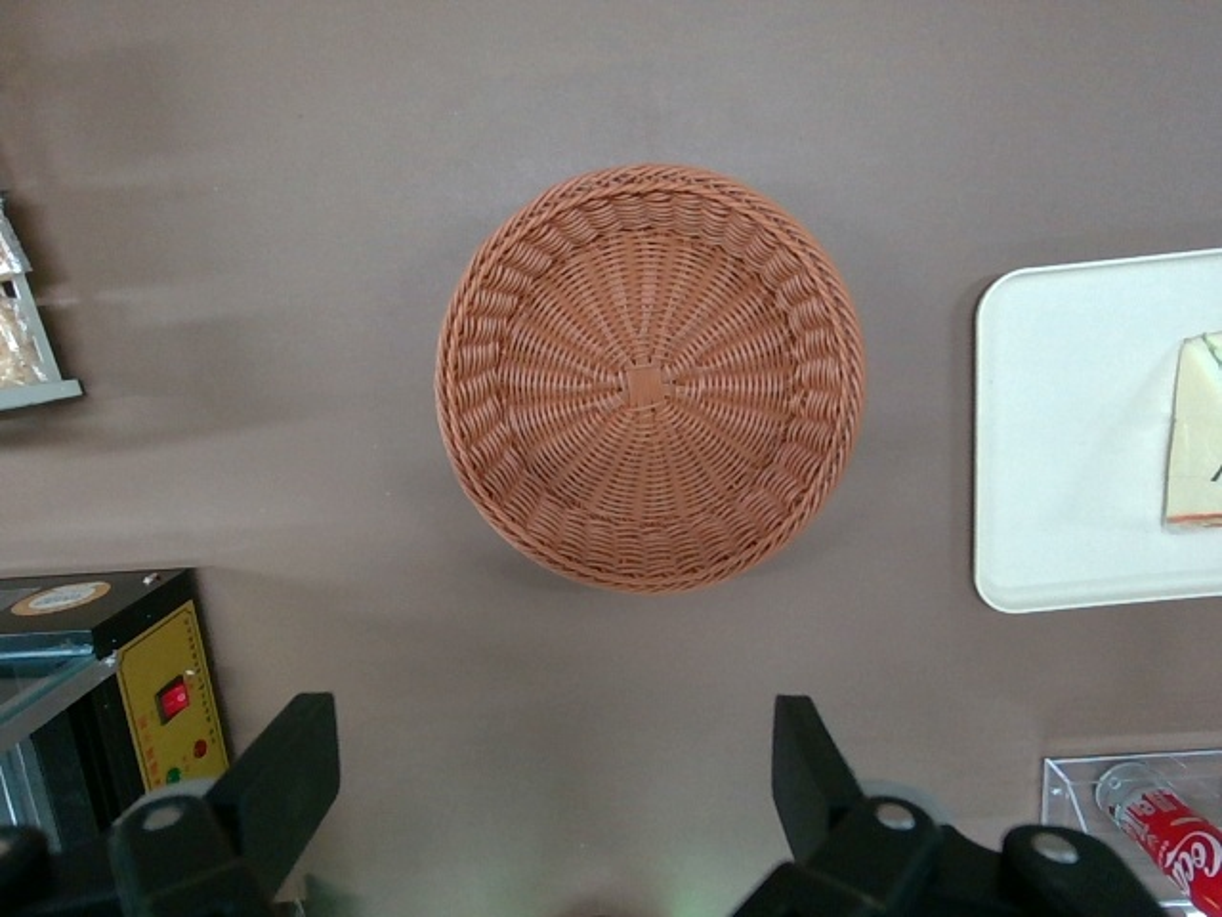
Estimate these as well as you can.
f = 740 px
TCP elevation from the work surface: 16.3 inches.
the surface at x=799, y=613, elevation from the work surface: 0.0 inches.
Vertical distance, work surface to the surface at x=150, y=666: 3.1 inches.
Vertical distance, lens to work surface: 22.1 inches.
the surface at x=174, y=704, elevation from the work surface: 2.4 inches.
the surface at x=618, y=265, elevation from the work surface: 0.6 inches.
